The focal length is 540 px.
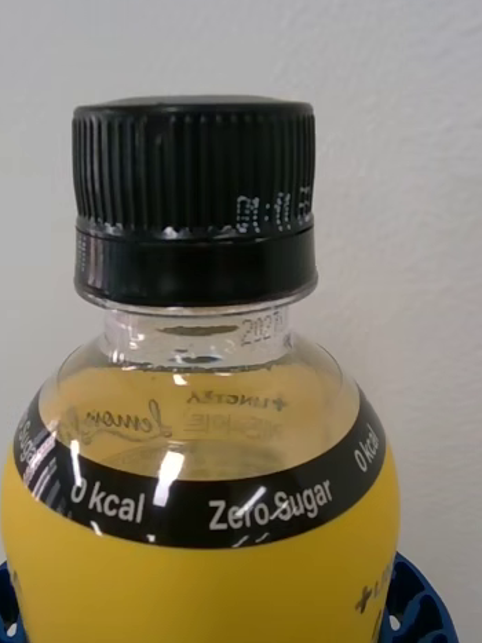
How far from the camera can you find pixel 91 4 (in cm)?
24.6

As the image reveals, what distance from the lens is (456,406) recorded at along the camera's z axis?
0.25 meters

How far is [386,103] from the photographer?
0.723ft

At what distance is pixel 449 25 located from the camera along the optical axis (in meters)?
0.21

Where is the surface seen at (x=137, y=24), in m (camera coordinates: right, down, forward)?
(-0.046, -0.130, 0.242)

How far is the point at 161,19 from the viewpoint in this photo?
0.780 ft

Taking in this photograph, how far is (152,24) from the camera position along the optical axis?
24.0 centimetres

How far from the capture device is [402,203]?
230mm

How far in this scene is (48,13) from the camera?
0.830 feet

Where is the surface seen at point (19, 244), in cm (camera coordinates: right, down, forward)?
(-12.3, -4.3, 29.5)

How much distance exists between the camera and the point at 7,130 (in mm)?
277

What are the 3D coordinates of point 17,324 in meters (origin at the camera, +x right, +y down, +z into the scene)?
(-0.132, 0.002, 0.312)
